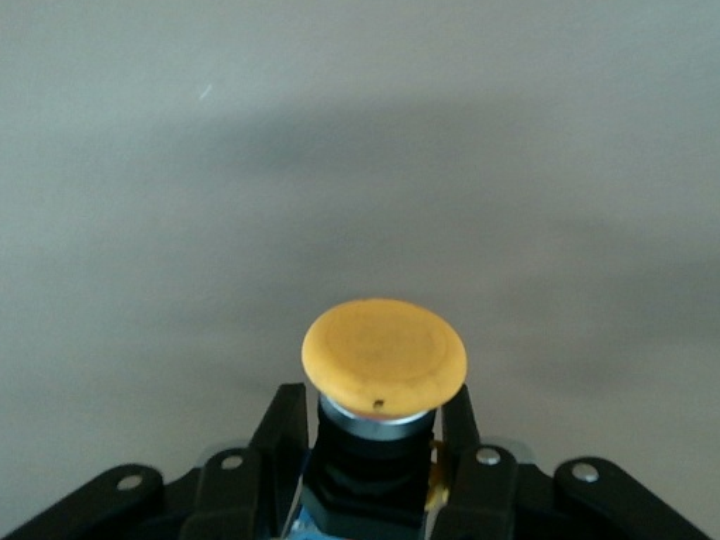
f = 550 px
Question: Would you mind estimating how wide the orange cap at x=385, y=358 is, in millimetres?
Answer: Approximately 41 mm.

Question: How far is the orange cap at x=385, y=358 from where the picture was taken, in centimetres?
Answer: Depth: 13.0 cm.

